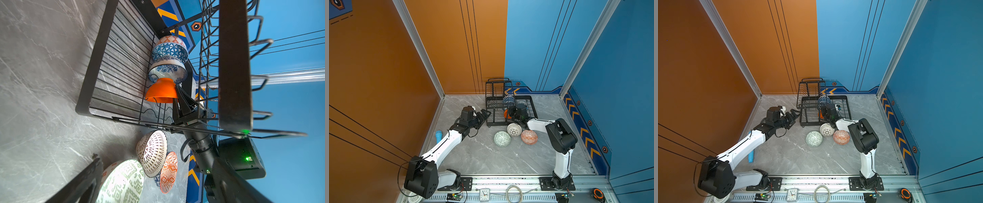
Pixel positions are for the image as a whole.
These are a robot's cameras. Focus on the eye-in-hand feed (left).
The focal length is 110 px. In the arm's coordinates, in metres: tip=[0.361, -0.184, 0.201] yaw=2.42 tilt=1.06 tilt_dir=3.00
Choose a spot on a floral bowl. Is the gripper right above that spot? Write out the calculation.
Floral bowl: pixel (167, 70)
Where the gripper would land: (66, 133)
Offset right in the picture ≈ 0.220 m
Offset up in the picture ≈ 0.143 m
Picture right, in the arm's axes = (cos(yaw), sin(yaw)) = (cos(2.42), sin(2.42)) = (-0.751, 0.661)
Picture up, in the arm's axes = (-sin(yaw), cos(yaw)) = (-0.661, -0.751)
Move = offset right × picture right + offset up × picture up = 0.220 × (-0.751, 0.661) + 0.143 × (-0.661, -0.751) = (-0.260, 0.038) m
New position = tip + move = (0.361, -0.184) + (-0.260, 0.038) = (0.101, -0.146) m
Distance to move = √((-0.260)² + 0.038²) = 0.263 m
Lined up (within 0.02 m)? 0.263 ≥ 0.02, so no
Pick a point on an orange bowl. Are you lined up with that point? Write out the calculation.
Orange bowl: pixel (160, 90)
Where the gripper would land: (66, 133)
Offset right in the picture ≈ 0.157 m
Offset up in the picture ≈ 0.078 m
Picture right, in the arm's axes = (cos(yaw), sin(yaw)) = (cos(2.42), sin(2.42)) = (-0.751, 0.661)
Picture up, in the arm's axes = (-sin(yaw), cos(yaw)) = (-0.661, -0.751)
Move = offset right × picture right + offset up × picture up = 0.157 × (-0.751, 0.661) + 0.078 × (-0.661, -0.751) = (-0.169, 0.045) m
New position = tip + move = (0.361, -0.184) + (-0.169, 0.045) = (0.192, -0.139) m
Distance to move = √((-0.169)² + 0.045²) = 0.175 m
Lined up (within 0.02 m)? 0.175 ≥ 0.02, so no
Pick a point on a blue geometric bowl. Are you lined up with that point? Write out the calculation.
Blue geometric bowl: pixel (169, 50)
Where the gripper would land: (66, 133)
Offset right in the picture ≈ 0.207 m
Offset up in the picture ≈ 0.190 m
Picture right, in the arm's axes = (cos(yaw), sin(yaw)) = (cos(2.42), sin(2.42)) = (-0.751, 0.661)
Picture up, in the arm's axes = (-sin(yaw), cos(yaw)) = (-0.661, -0.751)
Move = offset right × picture right + offset up × picture up = 0.207 × (-0.751, 0.661) + 0.190 × (-0.661, -0.751) = (-0.281, -0.006) m
New position = tip + move = (0.361, -0.184) + (-0.281, -0.006) = (0.080, -0.190) m
Distance to move = √((-0.281)² + (-0.006)²) = 0.281 m
Lined up (within 0.02 m)? 0.281 ≥ 0.02, so no
